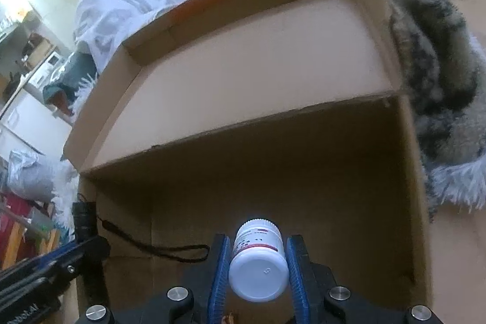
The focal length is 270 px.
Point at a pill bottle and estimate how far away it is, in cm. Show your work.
Location: (257, 268)
Endpoints: (231, 260), (285, 260)
Apparent size = 285 - 231 = 54 px
Physical size ≈ 2.2 cm
Distance from the camera = focal length * physical size / apparent size = 270 * 2.2 / 54 = 11.0 cm
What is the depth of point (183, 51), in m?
0.264
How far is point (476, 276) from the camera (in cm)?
15.4
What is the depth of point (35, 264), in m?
0.146
